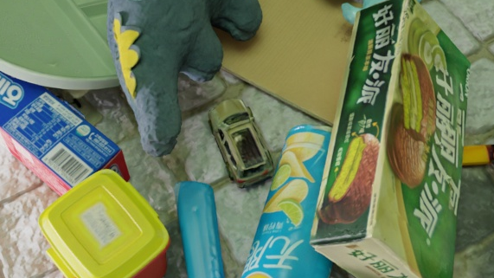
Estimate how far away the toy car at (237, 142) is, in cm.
72.6
